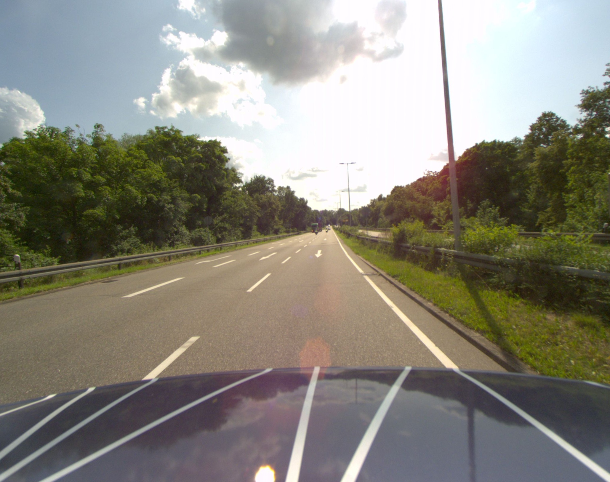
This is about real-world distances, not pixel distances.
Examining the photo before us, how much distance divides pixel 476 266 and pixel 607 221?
13.9 metres

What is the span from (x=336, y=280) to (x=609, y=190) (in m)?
14.4

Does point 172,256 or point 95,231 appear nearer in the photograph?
point 172,256

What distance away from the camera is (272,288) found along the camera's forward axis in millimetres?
8138

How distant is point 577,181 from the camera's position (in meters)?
22.5

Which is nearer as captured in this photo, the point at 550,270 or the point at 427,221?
the point at 550,270

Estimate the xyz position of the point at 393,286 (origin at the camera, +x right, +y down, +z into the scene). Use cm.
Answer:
(244, 123, 733)

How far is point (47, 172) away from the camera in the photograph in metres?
16.6

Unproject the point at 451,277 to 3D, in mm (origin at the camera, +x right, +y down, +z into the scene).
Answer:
(3822, 947, 6862)

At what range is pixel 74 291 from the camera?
9.90 m

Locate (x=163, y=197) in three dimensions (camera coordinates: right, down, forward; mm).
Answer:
(-11665, -3688, 22946)

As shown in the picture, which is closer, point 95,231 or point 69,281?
point 69,281

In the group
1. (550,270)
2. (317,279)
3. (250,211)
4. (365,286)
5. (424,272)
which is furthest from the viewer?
(250,211)

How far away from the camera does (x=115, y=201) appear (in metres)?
21.3

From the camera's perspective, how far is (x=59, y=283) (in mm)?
10806

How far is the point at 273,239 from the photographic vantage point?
4871cm

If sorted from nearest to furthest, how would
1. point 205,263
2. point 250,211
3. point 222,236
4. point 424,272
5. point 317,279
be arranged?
1. point 424,272
2. point 317,279
3. point 205,263
4. point 222,236
5. point 250,211

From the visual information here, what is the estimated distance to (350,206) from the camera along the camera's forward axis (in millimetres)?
36365

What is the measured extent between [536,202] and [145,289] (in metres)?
48.1

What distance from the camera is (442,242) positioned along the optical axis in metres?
7.69

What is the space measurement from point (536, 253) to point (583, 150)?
30.8m

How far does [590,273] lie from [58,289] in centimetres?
1381

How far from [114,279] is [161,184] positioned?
14129mm
